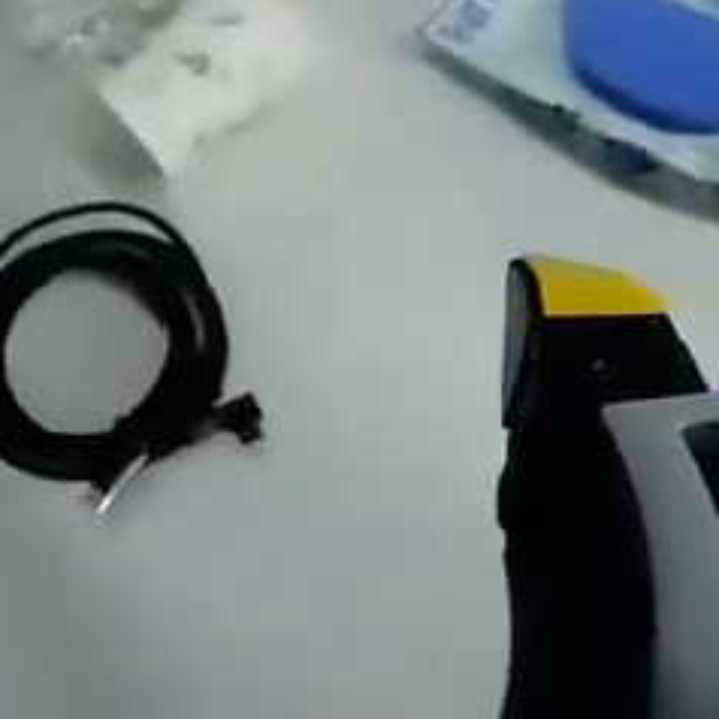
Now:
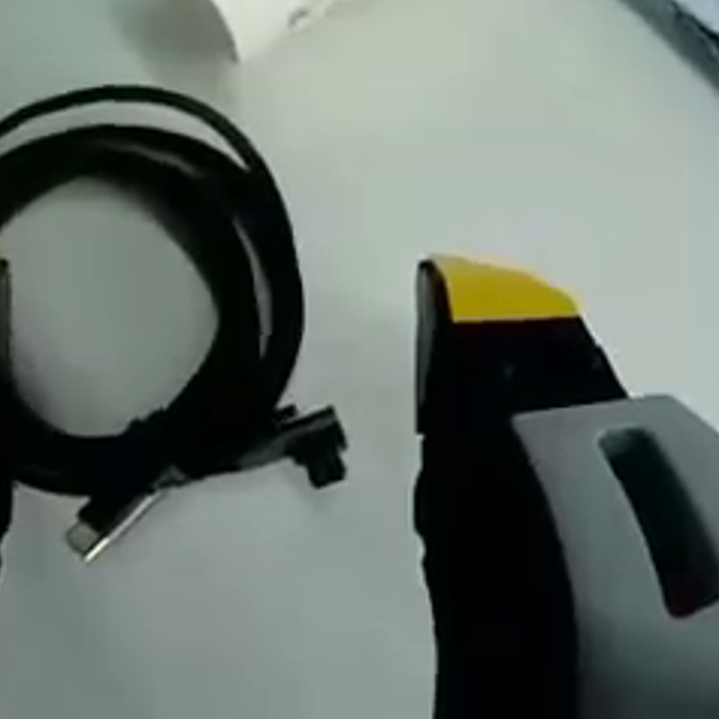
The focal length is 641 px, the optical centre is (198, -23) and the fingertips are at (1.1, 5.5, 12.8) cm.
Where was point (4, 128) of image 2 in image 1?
[8, 244]
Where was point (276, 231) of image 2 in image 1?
[197, 282]
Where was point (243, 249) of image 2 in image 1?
[184, 299]
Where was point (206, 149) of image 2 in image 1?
[147, 237]
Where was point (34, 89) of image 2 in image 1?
[24, 214]
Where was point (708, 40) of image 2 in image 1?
[531, 105]
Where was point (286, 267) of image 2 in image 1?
[210, 302]
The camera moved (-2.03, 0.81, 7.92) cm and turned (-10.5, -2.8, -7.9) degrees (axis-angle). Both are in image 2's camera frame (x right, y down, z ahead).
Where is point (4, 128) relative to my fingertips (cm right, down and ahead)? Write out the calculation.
Match in image 1: (8, 244)
Lens distortion: too large to triangulate
Estimated depth ≈ 17.1 cm
Right of the camera ≈ -5.4 cm
Down from the camera ≈ 4.3 cm
Offset = (right, down, depth) − fingertips = (-5.4, 4.3, 17.1) − (1.1, 5.5, 12.8) = (-6.5, -1.2, 4.3) cm
Would the fingertips close on that exact spot? no
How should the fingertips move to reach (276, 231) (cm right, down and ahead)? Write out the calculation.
Match in image 1: (197, 282)
Lens distortion: too large to triangulate
Estimated depth ≈ 13.9 cm
Right of the camera ≈ 1.8 cm
Down from the camera ≈ 5.9 cm
Offset = (right, down, depth) − fingertips = (1.8, 5.9, 13.9) − (1.1, 5.5, 12.8) = (0.7, 0.4, 1.1) cm
Would the fingertips close on that exact spot? maybe
